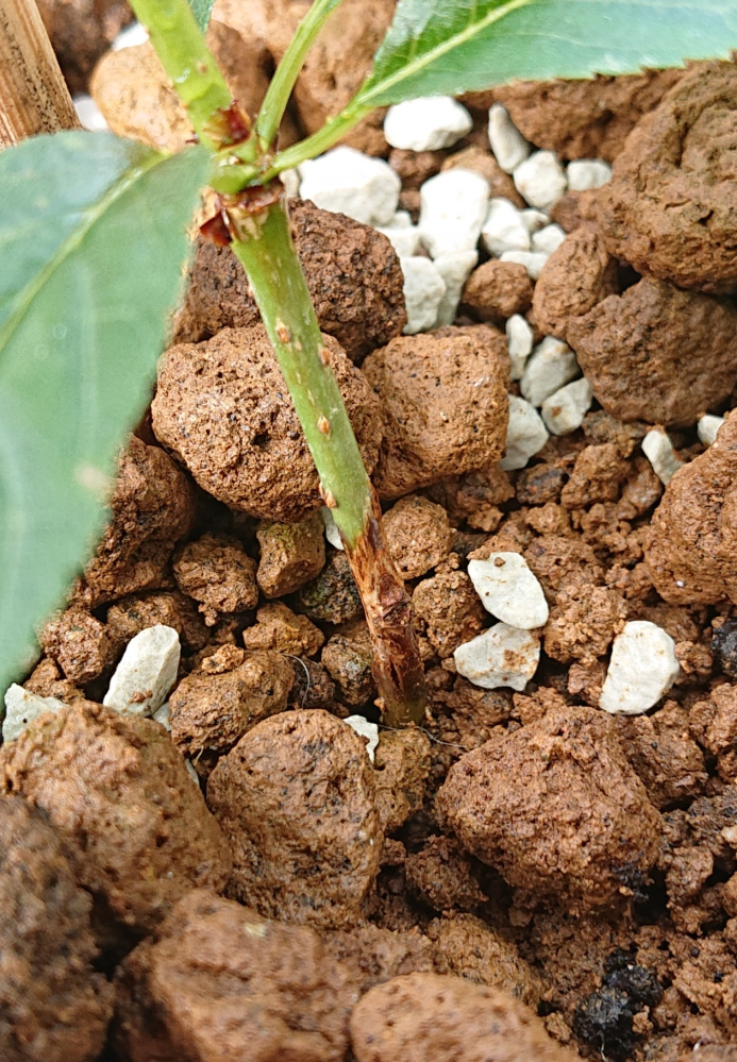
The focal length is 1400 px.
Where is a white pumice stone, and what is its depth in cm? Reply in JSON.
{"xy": [352, 185], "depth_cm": 13.6}
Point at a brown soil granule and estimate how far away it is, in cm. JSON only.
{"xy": [330, 275], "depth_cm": 11.7}
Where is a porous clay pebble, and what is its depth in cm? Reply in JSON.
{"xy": [299, 818], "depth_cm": 9.7}
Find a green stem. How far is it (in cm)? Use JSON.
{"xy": [335, 453], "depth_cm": 9.6}
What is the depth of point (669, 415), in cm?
12.5
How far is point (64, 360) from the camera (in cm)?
7.4
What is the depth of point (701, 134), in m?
0.117
